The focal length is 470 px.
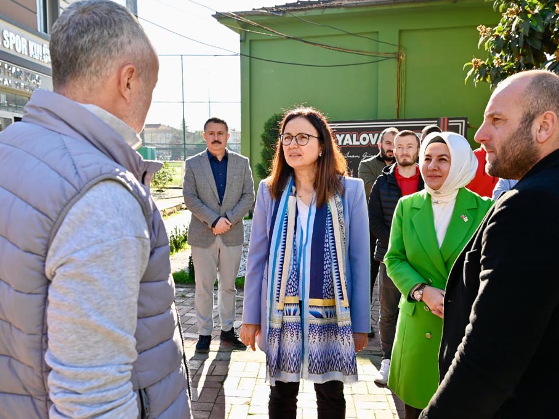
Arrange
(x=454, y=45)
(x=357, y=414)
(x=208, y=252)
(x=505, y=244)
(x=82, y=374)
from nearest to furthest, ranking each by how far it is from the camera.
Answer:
1. (x=82, y=374)
2. (x=505, y=244)
3. (x=357, y=414)
4. (x=208, y=252)
5. (x=454, y=45)

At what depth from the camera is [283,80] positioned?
14.1m

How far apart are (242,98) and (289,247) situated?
12285 millimetres

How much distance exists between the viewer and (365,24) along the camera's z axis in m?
13.2

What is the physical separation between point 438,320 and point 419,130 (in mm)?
9489

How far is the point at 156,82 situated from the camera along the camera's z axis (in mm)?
1346

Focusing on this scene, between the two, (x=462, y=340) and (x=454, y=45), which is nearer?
(x=462, y=340)

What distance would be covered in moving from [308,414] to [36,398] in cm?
249

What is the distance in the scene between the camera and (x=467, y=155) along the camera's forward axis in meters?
2.73

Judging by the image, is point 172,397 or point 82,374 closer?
point 82,374

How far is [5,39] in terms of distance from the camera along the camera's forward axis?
13348 millimetres

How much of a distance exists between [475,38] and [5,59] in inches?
511

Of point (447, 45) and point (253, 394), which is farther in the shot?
point (447, 45)

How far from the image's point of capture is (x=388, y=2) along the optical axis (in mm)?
12350

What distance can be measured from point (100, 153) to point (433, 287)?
6.48ft

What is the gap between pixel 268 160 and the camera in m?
13.3

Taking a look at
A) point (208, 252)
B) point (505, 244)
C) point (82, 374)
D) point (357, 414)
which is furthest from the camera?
point (208, 252)

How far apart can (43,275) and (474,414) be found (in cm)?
124

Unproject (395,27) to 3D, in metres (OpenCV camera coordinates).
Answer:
(3.24, -5.06, 12.87)

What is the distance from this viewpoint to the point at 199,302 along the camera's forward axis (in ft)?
14.9

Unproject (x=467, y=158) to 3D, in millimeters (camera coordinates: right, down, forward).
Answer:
(1112, -302, 2706)

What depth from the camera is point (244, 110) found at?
14.4m

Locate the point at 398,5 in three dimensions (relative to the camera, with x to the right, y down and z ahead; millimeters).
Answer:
(3220, -5498, 12454)
